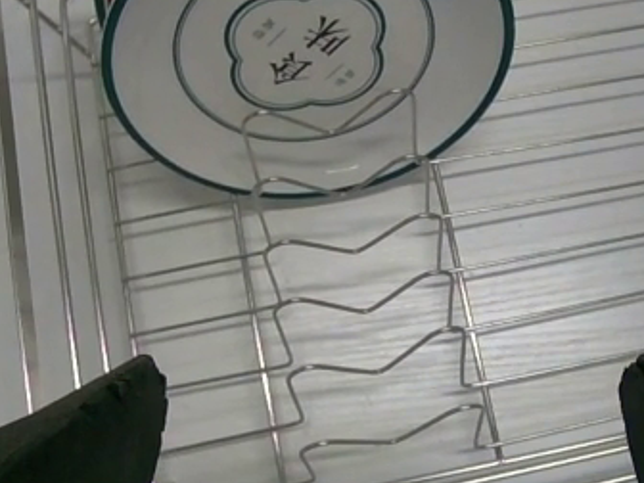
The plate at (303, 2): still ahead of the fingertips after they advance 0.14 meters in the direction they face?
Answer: Yes
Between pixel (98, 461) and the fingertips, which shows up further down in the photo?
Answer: Pixel (98, 461)
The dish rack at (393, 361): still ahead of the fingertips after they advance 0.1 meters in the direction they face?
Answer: Yes
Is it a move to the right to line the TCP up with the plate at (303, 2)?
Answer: No
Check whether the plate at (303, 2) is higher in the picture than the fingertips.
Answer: Yes
